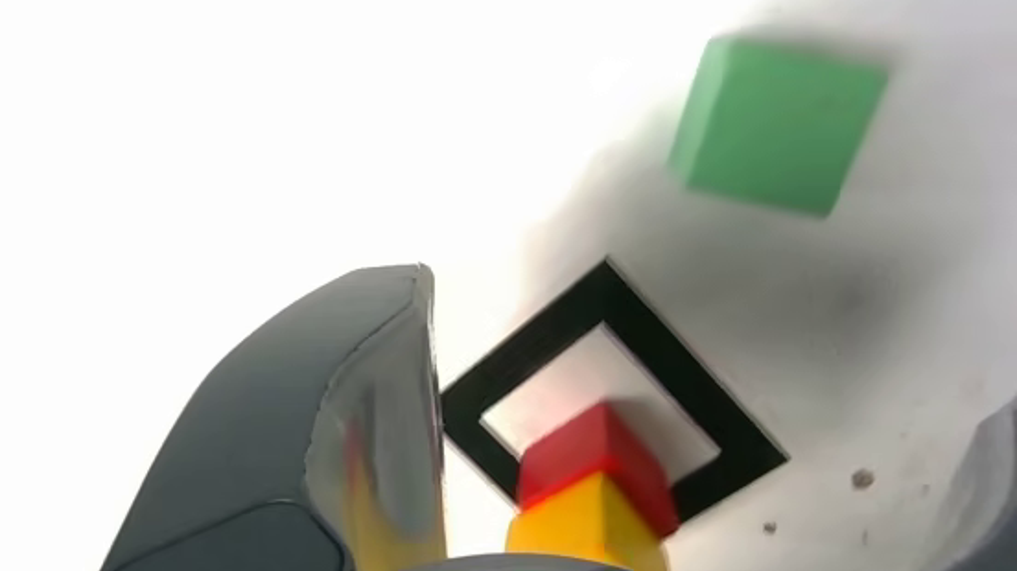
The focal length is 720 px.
**need width of the green cube at column 772, row 126
Tell me briefly.**
For the green cube at column 772, row 126, the width is 4.8cm.

**Could you estimate how far the green cube at column 772, row 126 is from the camera? Tell me briefly.**
The distance from the camera to the green cube at column 772, row 126 is 18.6cm.

